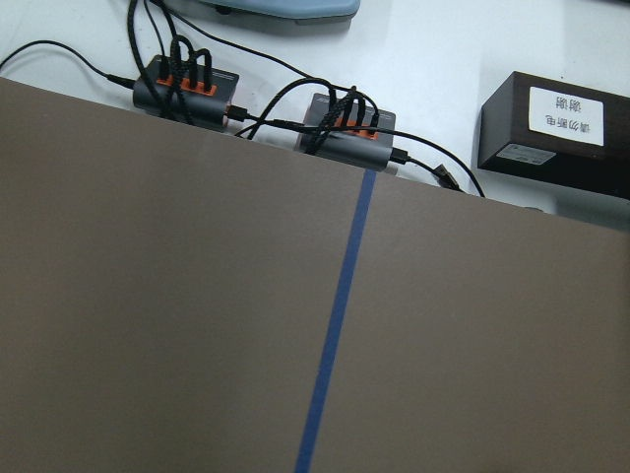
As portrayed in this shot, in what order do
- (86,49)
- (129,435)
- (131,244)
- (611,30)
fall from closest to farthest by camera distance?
(129,435) → (131,244) → (86,49) → (611,30)

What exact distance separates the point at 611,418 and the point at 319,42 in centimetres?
46.1

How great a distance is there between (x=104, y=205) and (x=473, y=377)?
12.26 inches

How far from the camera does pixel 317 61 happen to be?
0.516 m

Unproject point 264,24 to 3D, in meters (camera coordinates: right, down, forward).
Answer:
(-0.058, -0.241, 0.519)

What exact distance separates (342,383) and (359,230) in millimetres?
119

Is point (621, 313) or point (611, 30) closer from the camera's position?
point (621, 313)

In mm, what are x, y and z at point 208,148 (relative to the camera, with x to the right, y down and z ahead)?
(-87, -70, 368)

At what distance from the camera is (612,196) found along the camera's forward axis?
0.521 metres

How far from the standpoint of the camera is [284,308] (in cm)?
34.3

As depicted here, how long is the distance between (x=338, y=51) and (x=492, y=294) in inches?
12.77

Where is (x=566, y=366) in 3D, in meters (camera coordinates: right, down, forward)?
(0.198, 0.104, 0.358)

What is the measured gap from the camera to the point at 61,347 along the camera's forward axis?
31.9 cm

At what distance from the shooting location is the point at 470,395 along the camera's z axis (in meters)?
0.343

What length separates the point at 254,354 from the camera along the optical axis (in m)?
0.333

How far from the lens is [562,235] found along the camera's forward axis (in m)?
0.385

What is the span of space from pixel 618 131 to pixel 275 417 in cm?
43.4

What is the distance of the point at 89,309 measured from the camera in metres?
0.328

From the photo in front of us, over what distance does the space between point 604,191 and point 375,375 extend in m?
0.358

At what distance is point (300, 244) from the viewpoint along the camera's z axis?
14.05 inches

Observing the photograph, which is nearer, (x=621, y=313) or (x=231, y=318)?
(x=231, y=318)

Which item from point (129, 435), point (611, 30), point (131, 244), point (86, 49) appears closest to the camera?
point (129, 435)

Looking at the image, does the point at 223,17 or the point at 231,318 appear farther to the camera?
the point at 223,17
